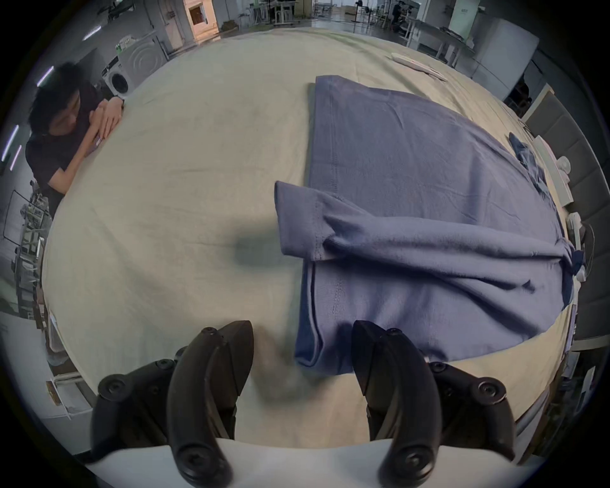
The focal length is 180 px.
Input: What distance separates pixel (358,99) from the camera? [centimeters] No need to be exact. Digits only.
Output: 16
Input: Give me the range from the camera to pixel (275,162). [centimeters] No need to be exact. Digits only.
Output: 13
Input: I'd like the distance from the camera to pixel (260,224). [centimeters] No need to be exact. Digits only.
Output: 12
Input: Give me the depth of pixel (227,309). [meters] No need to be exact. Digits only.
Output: 0.10
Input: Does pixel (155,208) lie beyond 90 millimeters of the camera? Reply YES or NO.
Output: YES
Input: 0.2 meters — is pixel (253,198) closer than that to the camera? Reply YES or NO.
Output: YES
